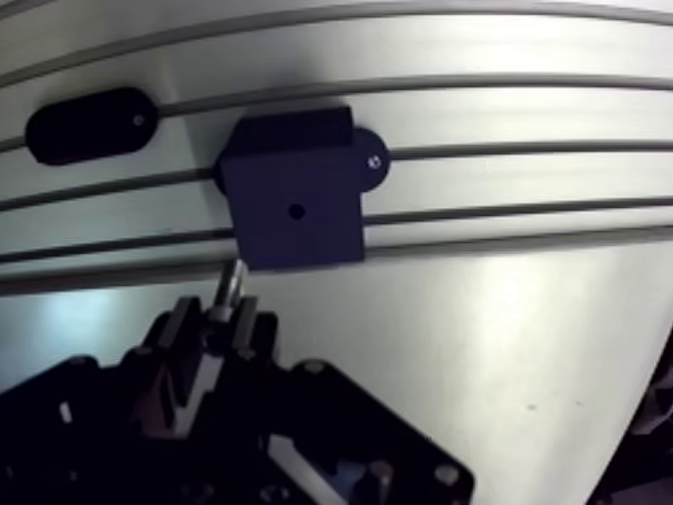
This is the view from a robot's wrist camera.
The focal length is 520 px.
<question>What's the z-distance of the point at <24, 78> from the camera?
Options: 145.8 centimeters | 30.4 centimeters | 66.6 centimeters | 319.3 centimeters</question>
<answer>30.4 centimeters</answer>
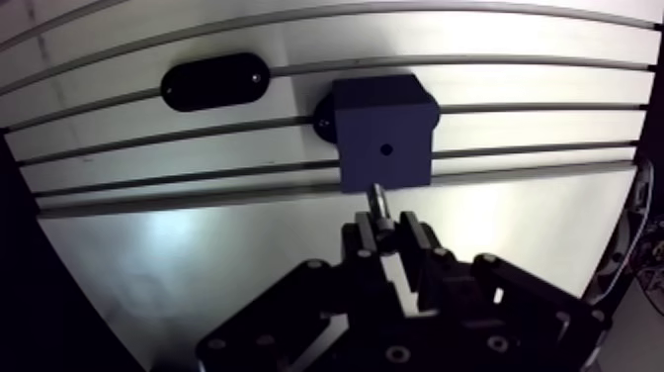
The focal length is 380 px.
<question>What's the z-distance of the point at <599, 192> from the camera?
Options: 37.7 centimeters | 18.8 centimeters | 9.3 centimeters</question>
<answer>37.7 centimeters</answer>
